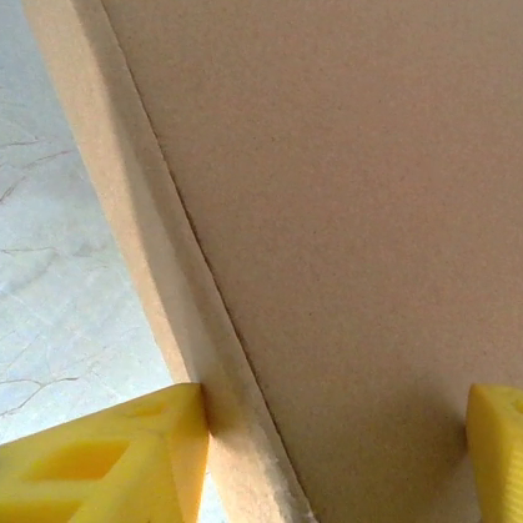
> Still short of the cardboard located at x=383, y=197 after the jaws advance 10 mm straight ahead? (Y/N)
Y
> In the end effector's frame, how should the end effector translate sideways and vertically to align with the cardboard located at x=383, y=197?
right by 10 mm; up by 33 mm
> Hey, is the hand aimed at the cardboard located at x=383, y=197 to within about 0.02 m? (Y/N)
N
